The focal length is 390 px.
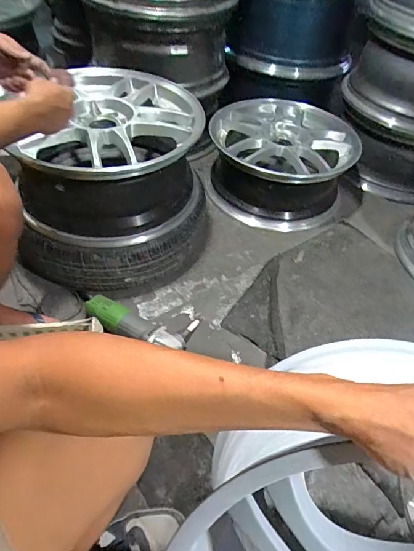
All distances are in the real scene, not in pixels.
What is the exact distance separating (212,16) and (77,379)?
3.934ft

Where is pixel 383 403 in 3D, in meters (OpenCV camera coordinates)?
(0.120, 0.087, 0.263)

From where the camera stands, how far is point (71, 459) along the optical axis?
348 millimetres

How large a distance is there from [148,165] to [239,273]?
0.425 meters

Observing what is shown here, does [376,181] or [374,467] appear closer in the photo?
[374,467]

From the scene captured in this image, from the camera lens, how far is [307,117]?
1.335 m

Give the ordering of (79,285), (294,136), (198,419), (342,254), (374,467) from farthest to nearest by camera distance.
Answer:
(294,136) → (342,254) → (79,285) → (374,467) → (198,419)

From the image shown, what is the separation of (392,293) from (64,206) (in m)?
0.836

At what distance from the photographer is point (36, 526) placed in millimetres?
349

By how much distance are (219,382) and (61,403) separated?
11.6 cm

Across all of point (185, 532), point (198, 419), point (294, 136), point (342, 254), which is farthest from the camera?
point (294, 136)

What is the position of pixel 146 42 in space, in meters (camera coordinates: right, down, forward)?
(-0.164, -0.635, 1.054)

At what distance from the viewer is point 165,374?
0.912ft

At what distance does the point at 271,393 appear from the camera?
269mm

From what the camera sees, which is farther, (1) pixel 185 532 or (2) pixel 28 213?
(2) pixel 28 213

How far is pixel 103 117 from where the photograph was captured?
0.937m

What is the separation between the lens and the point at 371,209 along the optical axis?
1210mm

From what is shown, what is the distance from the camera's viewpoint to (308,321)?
3.172ft

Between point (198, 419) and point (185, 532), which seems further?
point (185, 532)

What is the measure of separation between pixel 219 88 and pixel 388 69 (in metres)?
0.574

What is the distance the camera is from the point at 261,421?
281 mm

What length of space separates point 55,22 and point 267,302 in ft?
4.013

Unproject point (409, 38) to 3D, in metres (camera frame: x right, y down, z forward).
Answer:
(0.602, -0.705, 1.148)
